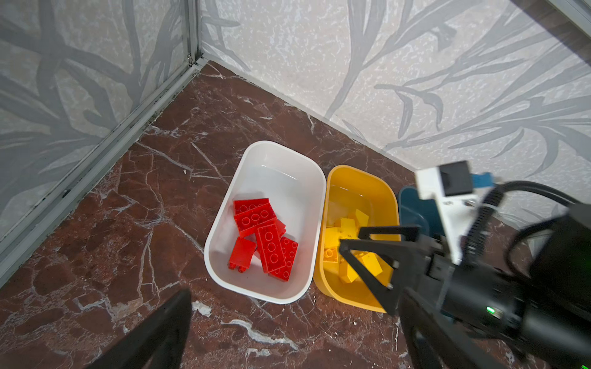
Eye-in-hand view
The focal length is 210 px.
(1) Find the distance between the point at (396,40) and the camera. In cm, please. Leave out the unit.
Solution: 43.0
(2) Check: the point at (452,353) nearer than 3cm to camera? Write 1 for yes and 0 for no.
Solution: 0
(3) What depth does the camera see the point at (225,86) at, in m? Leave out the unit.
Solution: 0.502
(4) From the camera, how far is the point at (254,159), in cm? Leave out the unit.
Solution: 40.9
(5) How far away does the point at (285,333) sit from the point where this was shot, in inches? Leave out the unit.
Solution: 13.0
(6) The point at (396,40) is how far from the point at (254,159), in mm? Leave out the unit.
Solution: 374
